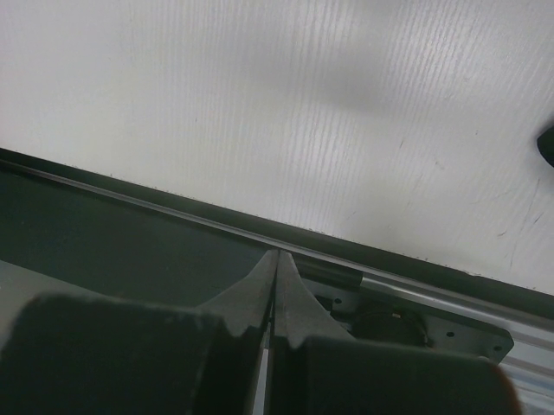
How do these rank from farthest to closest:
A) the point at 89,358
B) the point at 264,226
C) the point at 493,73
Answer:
the point at 264,226 → the point at 493,73 → the point at 89,358

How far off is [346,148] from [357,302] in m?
0.14

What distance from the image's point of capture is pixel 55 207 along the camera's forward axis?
1.039ft

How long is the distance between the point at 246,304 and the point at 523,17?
0.770ft

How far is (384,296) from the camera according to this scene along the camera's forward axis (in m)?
0.30

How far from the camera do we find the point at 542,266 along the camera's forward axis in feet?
0.89

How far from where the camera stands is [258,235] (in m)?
0.31

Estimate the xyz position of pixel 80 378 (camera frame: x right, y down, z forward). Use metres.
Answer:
(-0.023, 0.018, 0.036)

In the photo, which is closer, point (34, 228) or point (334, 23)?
point (334, 23)

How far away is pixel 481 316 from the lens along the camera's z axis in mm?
301

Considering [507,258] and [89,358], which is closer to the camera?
[89,358]

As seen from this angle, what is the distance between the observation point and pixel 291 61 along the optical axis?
0.23m

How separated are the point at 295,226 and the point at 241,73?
0.13 metres

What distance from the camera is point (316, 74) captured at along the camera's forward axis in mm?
230

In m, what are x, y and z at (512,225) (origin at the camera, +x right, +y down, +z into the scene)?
(0.177, 0.007, 0.259)

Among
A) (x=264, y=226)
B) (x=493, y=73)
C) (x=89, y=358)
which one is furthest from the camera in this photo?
(x=264, y=226)

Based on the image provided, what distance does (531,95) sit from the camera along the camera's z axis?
21.4 centimetres

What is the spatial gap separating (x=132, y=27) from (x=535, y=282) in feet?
1.22

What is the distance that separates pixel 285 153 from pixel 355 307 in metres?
0.16

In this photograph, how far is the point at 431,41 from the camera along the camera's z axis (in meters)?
0.21

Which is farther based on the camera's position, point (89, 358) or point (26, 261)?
point (26, 261)

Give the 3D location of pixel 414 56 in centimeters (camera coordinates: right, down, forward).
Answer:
(8.4, -10.5, 21.5)

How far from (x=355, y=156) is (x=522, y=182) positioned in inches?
4.78
